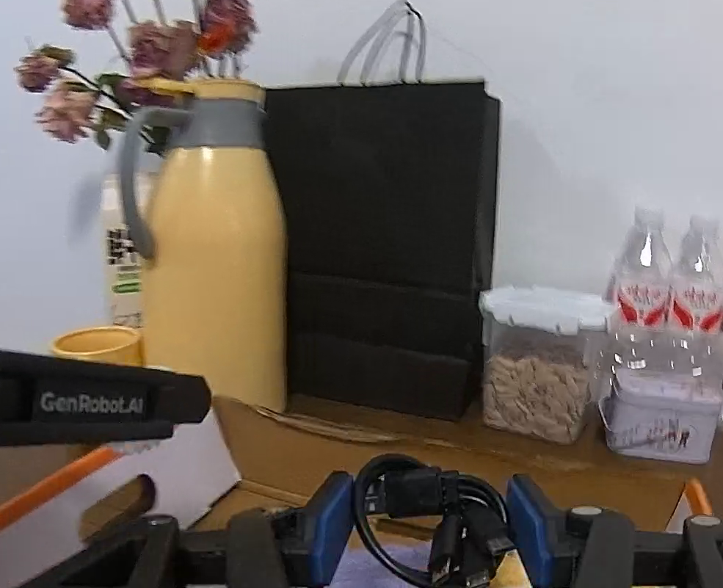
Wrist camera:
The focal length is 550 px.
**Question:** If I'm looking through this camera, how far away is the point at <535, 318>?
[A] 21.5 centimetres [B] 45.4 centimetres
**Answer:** B

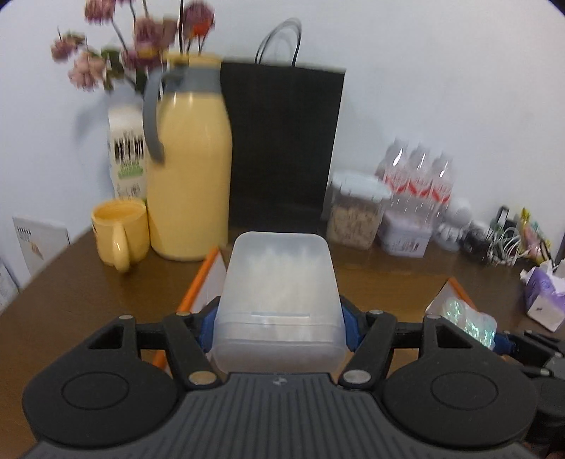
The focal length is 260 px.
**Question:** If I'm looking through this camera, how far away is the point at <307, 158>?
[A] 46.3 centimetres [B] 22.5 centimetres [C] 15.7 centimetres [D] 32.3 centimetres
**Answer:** A

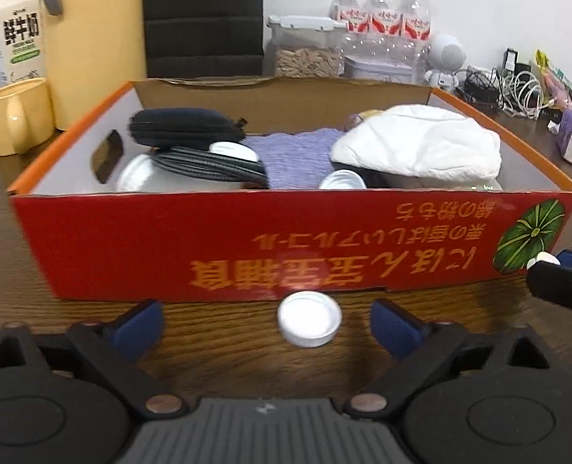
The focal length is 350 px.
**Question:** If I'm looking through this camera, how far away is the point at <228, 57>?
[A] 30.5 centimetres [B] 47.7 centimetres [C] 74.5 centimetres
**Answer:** B

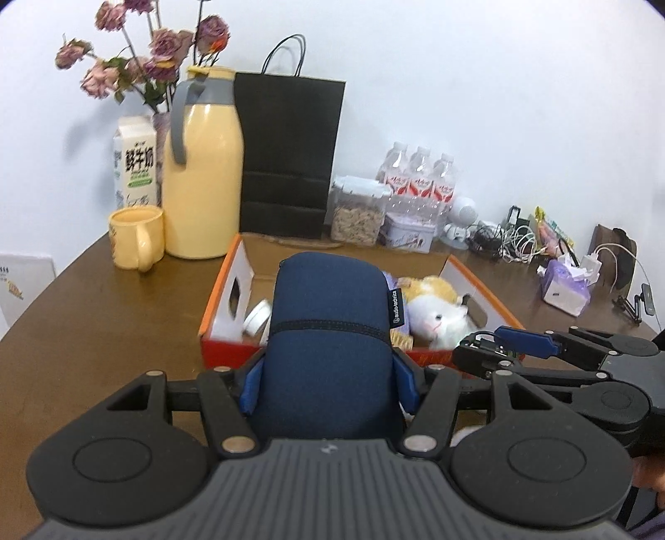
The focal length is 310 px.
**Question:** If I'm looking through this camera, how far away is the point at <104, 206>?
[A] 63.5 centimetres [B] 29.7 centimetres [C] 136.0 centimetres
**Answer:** A

